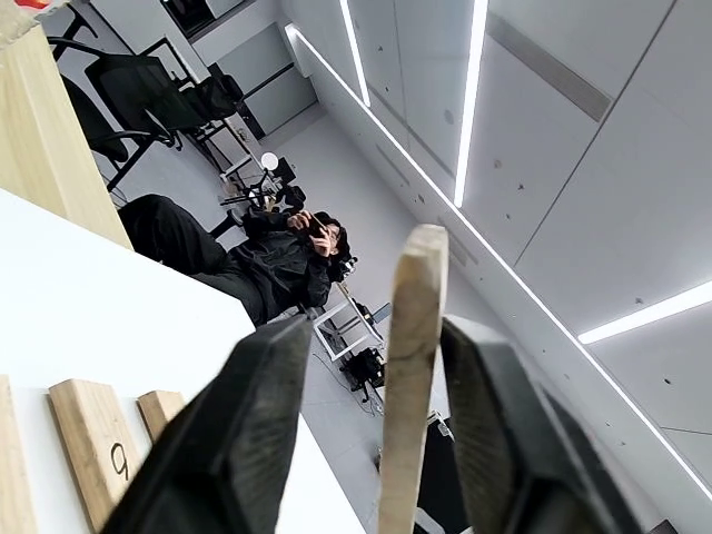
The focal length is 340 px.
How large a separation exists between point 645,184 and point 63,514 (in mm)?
2433

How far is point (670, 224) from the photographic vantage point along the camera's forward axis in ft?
5.935

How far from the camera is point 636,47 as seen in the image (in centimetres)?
148.6

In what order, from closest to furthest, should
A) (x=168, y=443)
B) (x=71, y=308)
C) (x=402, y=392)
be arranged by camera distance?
(x=168, y=443)
(x=402, y=392)
(x=71, y=308)

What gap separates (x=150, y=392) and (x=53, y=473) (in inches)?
4.87

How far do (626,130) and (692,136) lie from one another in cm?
31.3

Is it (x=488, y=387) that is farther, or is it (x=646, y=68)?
(x=646, y=68)

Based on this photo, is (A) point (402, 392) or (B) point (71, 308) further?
(B) point (71, 308)

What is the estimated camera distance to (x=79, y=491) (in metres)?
0.225

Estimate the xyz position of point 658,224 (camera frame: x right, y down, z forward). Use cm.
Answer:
(162.3, -38.1, 187.1)

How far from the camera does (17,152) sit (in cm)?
39.3

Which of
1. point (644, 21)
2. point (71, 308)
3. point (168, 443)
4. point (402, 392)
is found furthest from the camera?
point (644, 21)

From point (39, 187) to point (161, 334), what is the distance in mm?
223

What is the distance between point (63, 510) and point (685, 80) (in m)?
2.201

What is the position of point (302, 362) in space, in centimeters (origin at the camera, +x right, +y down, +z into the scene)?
(-1.7, 1.9, 9.0)

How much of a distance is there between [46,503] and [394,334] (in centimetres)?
26.5

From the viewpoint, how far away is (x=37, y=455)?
21.5cm

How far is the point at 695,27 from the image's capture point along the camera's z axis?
1.252m

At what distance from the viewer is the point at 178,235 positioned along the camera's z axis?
40.68 inches

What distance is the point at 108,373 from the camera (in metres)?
0.306

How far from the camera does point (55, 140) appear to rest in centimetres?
48.9

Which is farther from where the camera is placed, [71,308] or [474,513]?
[71,308]

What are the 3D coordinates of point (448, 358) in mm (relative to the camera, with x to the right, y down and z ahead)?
(21, 17, 85)
